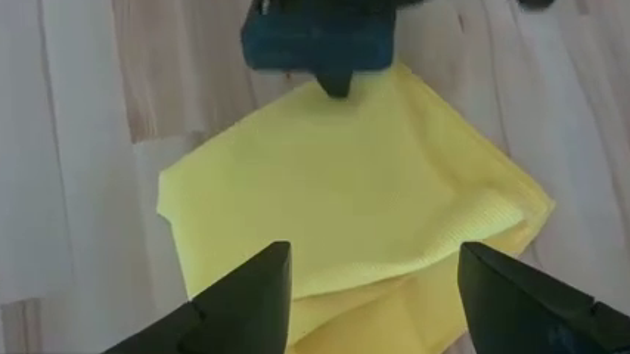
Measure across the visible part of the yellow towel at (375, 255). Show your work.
Physical span ≈ 17.2 cm
Opposite edges: (262, 110), (446, 346)
Span in the image = √((446 − 262)² + (346 − 110)²) = 299 px
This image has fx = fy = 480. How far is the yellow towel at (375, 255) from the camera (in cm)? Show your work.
Distance from the camera = focal length × physical span ÷ span in the image = 480 × 17.2 ÷ 299 = 27.6 cm
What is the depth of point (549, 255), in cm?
29.0
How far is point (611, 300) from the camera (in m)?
0.287
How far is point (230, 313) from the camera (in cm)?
7.0
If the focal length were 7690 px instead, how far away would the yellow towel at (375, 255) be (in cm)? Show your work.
Distance from the camera = focal length × physical span ÷ span in the image = 7690 × 17.2 ÷ 299 = 442.4 cm
